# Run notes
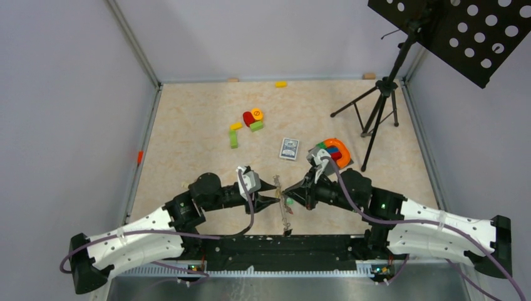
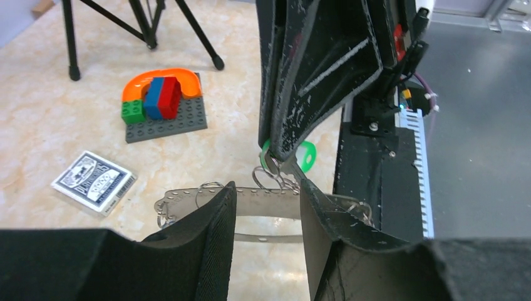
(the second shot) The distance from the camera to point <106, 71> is 20.3 inches.
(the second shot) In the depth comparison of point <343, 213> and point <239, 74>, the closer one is point <343, 213>.
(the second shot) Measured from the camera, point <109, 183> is 14.4 inches away.
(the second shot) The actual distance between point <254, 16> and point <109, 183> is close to 18.5 inches.
